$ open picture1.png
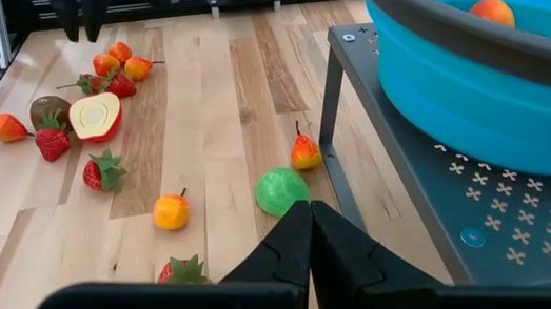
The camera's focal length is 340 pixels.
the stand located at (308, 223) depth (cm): 8.6
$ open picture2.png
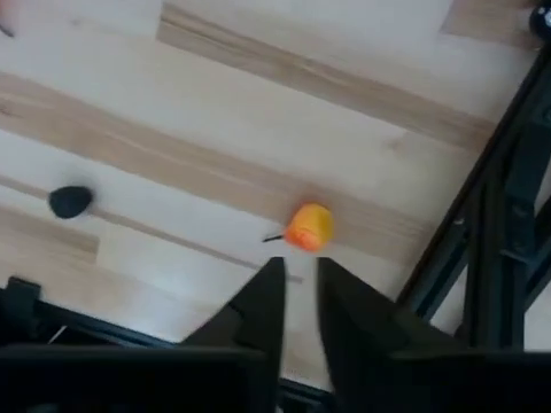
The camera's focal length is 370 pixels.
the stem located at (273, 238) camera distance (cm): 27.5
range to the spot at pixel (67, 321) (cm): 31.5
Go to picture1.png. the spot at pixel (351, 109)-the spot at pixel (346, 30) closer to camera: spot at pixel (346, 30)
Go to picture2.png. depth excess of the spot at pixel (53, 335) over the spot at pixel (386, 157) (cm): 7.4
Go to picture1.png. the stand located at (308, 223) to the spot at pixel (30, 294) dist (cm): 29.0
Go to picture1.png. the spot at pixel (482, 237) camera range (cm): 14.1
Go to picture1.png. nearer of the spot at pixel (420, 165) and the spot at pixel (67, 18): spot at pixel (420, 165)
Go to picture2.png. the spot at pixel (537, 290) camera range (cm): 25.2
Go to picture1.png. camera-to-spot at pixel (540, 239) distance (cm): 14.0
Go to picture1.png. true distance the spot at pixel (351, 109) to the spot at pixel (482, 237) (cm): 28.8
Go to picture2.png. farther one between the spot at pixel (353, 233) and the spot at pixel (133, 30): spot at pixel (353, 233)
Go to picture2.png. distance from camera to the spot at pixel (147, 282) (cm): 29.8
